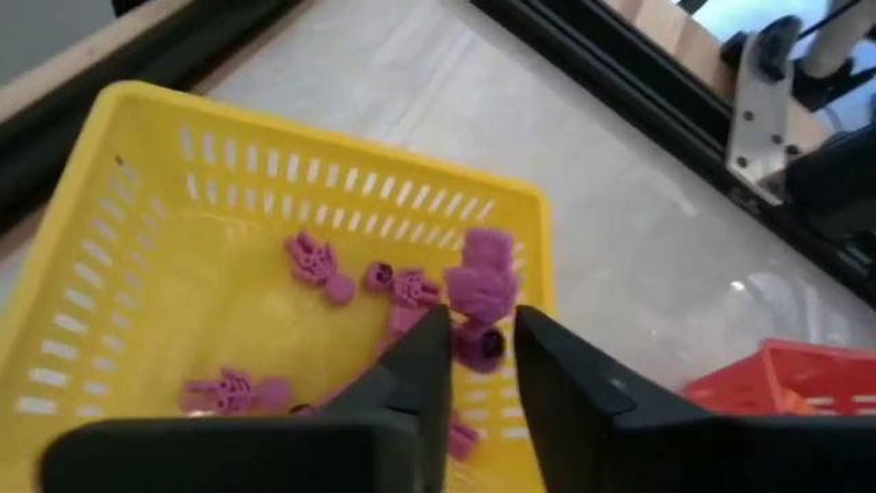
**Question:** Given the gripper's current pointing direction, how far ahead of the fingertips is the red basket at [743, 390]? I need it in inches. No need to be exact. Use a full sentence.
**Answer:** Looking down the gripper's axis, the fingertips are behind the red basket at [743, 390] by 3 inches.

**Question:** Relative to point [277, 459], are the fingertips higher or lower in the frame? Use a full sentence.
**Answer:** In the frame, the fingertips appear higher than point [277, 459].

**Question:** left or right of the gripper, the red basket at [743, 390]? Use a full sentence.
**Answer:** Compared with the jaws, the red basket at [743, 390] is off to the right.

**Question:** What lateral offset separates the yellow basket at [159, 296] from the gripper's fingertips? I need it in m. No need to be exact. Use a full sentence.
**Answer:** The off-center distance of the yellow basket at [159, 296] from the gripper centerline is 0.12 meters left.

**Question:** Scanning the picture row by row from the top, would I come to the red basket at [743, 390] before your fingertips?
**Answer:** No.

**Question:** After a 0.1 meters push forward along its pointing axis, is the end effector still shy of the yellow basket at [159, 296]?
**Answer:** No.

